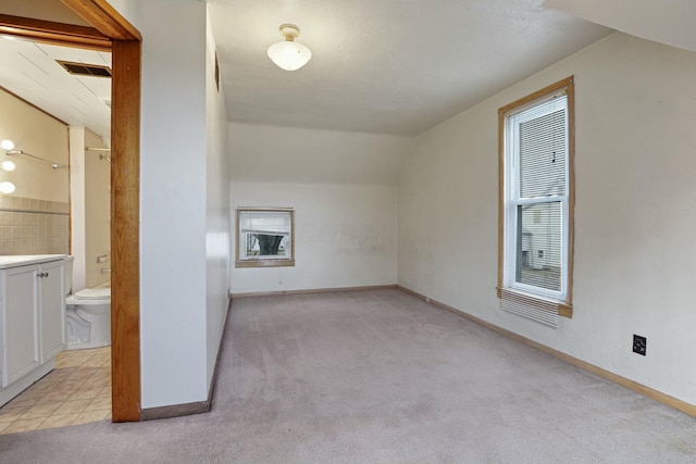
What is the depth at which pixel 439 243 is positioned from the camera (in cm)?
462

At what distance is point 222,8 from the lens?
212 centimetres

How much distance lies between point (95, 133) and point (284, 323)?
3.35m

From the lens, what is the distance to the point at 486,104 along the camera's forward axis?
370cm

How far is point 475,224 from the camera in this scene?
3.89 meters

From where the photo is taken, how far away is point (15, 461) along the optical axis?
1.57m

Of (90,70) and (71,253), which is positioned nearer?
(90,70)

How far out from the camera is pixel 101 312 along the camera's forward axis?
10.0 feet

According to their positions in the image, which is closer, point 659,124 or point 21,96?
point 659,124

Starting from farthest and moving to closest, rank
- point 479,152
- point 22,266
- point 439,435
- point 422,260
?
point 422,260
point 479,152
point 22,266
point 439,435

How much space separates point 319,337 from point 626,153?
2.97 metres

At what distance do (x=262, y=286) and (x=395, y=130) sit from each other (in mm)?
3194

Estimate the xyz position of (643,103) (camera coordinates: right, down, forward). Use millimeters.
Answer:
(2001, -870, 2270)

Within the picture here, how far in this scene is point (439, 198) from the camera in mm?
4633

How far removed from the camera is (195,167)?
199 cm

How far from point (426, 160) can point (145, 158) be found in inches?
153

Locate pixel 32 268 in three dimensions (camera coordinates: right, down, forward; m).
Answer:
(-2.11, 0.25, 2.23)

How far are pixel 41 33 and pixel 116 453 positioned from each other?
2.21 m

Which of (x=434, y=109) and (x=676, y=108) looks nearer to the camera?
(x=676, y=108)

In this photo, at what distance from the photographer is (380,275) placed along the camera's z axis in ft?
19.9

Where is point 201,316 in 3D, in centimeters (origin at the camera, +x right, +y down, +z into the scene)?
(-88, 51, 202)

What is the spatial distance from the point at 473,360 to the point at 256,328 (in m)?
2.23

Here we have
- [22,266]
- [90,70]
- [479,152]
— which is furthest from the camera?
[479,152]
